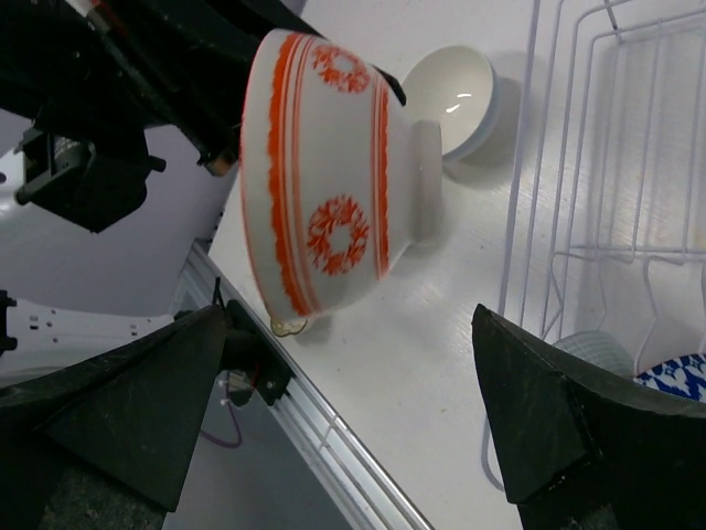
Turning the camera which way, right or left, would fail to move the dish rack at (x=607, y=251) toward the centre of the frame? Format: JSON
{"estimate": "left"}
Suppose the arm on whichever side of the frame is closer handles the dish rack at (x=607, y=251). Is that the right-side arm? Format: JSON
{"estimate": "yes"}
